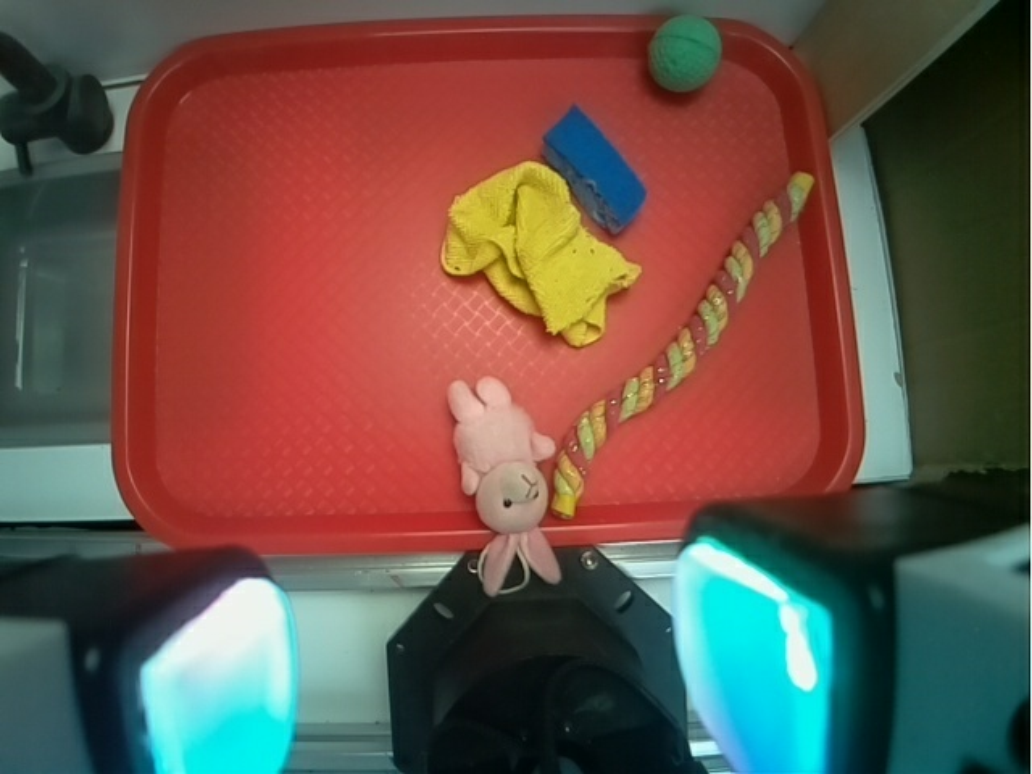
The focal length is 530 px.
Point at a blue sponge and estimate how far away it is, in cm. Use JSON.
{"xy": [595, 166], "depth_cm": 28.3}
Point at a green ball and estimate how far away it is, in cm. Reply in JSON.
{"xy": [684, 54], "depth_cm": 27.4}
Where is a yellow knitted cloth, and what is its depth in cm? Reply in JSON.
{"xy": [532, 250], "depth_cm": 26.0}
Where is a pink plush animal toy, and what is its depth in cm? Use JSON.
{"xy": [503, 468], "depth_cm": 25.3}
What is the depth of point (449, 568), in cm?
28.4
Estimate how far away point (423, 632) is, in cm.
26.0
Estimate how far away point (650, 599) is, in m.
0.266
